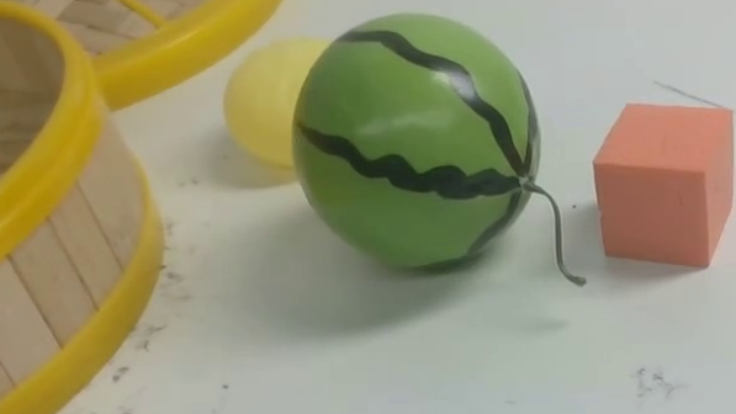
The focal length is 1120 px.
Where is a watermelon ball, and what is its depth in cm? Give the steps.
Position in the image: (416, 123)
Edge pixels: (328, 47), (503, 230)
Span in the image = √((503 - 328)² + (230 - 47)²) = 253 px
Actual span ≈ 7.4 cm
Depth = focal length · actual span / span in the image = 1120 · 7.4 / 253 = 32.8 cm
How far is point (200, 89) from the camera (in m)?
0.49
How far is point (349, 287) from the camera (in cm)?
36.7
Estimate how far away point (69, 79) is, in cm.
35.3
